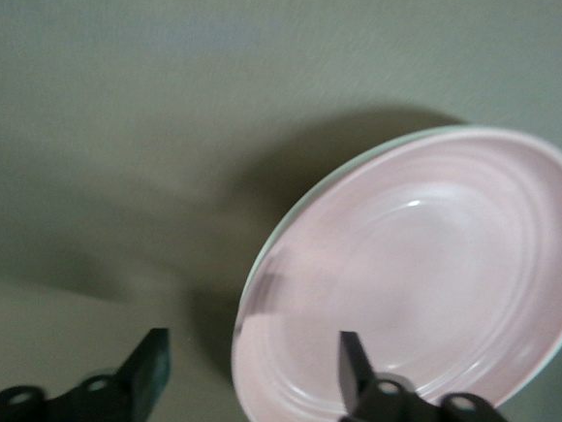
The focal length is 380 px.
Relative to the camera, the surface at [414, 174] is deeper than the surface at [70, 31] by one inch.
The real-world distance between the surface at [414, 174] and the surface at [387, 220] is approximately one inch.
Relative to the camera, the surface at [40, 258] sits at a depth of seven inches.
Measured from the camera, the surface at [228, 103] is six inches away.
